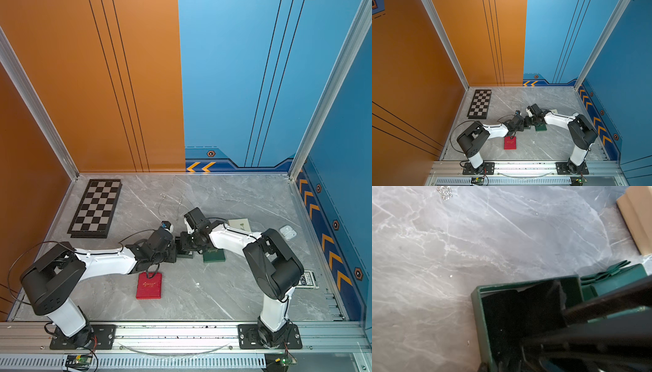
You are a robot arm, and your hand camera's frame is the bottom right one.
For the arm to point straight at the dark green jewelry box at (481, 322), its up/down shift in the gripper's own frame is 0.02 m up.
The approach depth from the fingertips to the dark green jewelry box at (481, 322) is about 0.02 m.
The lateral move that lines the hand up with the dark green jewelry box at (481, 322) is 0.01 m left.
